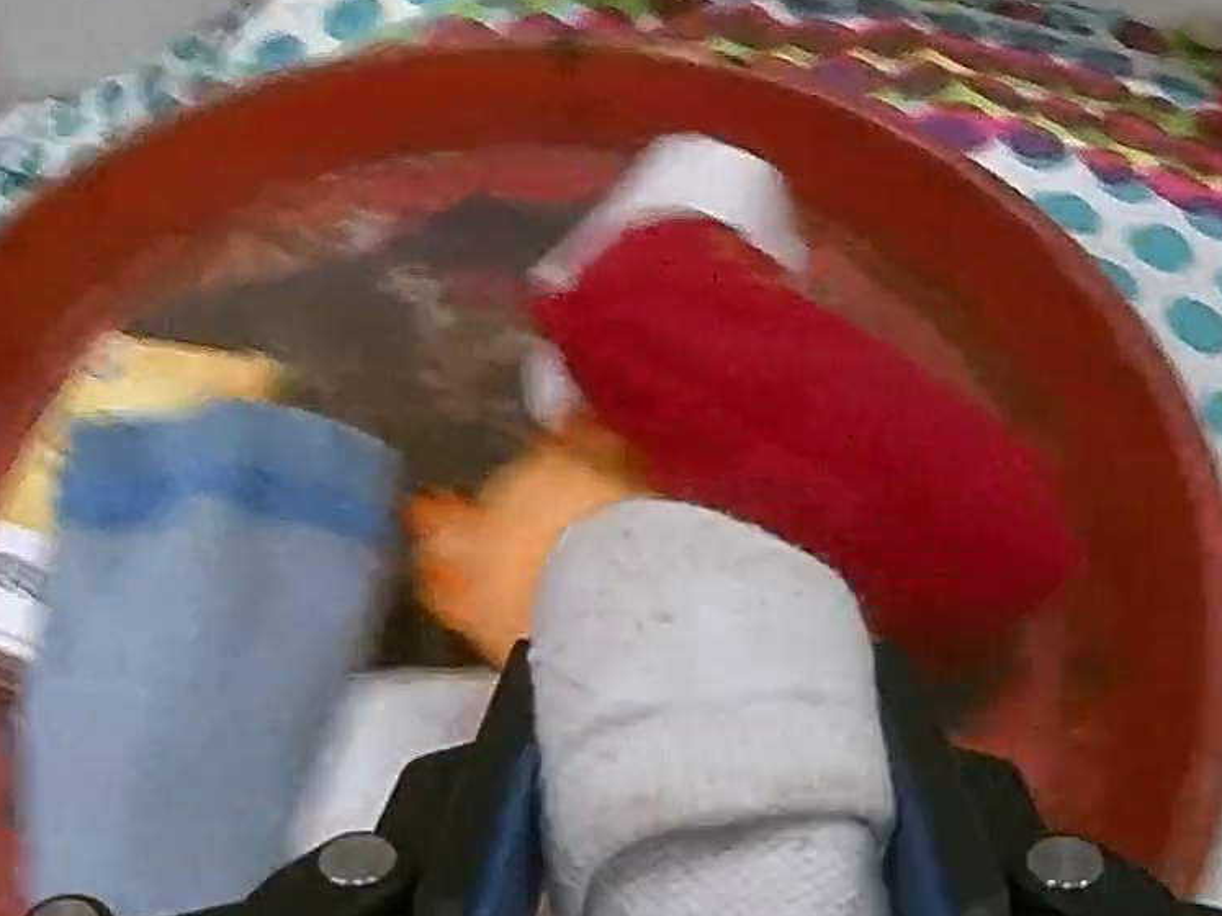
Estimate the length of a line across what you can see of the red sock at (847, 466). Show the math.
Real span ≈ 9.8 cm
Edge pixels: (577, 279), (1043, 601)
Apparent span = √((1043 - 577)² + (601 - 279)²) = 566 px
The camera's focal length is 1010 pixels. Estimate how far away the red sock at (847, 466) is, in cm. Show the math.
Distance from the camera = focal length × real span / apparent span = 1010 × 9.8 / 566 = 17.5 cm
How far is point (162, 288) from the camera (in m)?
0.27
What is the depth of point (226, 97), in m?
0.27
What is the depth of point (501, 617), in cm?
16.7
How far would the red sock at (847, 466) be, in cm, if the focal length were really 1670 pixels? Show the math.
Distance from the camera = focal length × real span / apparent span = 1670 × 9.8 / 566 = 28.9 cm
